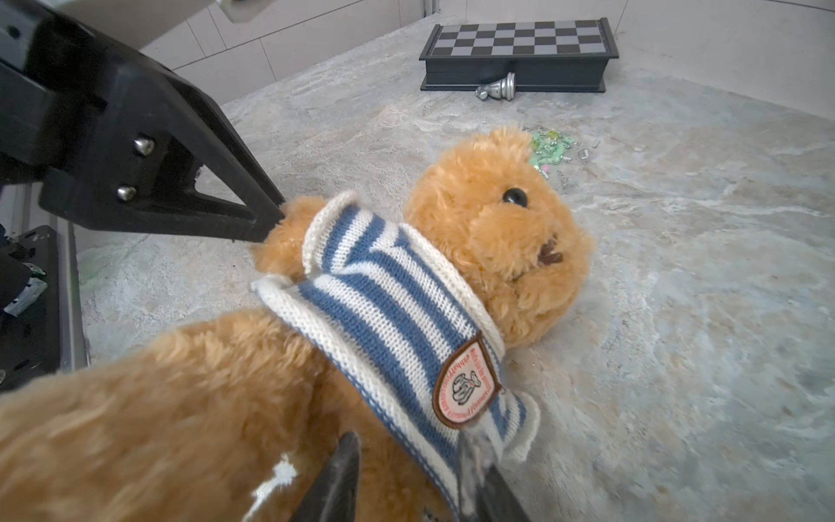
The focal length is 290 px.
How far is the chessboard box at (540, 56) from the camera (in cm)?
35.7
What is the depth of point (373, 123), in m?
0.40
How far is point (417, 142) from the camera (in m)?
0.37
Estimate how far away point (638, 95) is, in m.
0.37
